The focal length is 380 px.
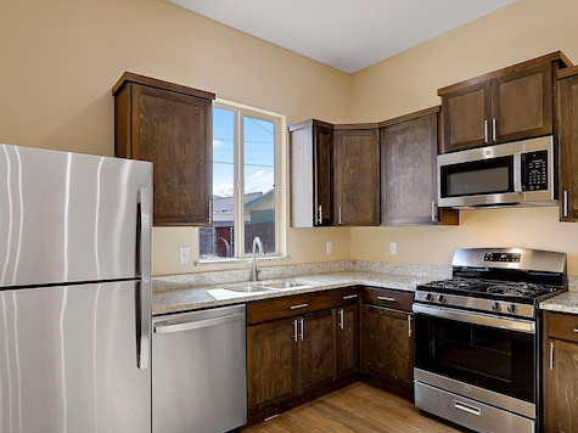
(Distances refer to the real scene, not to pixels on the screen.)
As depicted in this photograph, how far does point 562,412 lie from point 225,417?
2014mm

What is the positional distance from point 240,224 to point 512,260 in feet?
7.33

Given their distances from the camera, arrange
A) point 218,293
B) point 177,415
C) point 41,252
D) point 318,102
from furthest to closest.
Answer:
point 318,102 → point 218,293 → point 177,415 → point 41,252

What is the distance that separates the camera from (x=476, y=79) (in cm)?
283

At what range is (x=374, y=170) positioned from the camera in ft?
11.7

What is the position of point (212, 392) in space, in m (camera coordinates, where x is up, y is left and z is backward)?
(-1.11, 0.48, -2.33)

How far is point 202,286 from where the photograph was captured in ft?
9.73

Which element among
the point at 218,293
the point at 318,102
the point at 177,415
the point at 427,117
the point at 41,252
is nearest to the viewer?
the point at 41,252

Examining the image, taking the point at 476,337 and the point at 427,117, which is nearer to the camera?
the point at 476,337

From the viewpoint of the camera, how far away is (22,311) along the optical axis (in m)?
1.57

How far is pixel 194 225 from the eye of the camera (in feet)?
8.59

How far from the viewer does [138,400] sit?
1910mm

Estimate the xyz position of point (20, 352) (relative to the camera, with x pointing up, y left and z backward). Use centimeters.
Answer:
(-58, 115, -156)

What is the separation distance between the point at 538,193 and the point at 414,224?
0.97m

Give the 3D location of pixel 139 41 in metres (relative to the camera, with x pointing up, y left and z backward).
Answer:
(1.27, 1.10, -2.78)

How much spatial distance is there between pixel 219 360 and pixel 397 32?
10.2 ft

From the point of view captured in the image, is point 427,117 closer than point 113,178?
No

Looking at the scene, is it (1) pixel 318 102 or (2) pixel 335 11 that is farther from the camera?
(1) pixel 318 102

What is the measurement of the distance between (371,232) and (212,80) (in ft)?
7.20

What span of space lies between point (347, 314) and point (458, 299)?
96 centimetres

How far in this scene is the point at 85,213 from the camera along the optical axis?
1761mm

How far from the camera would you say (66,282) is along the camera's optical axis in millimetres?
1696

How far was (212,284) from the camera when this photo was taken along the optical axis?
3038mm
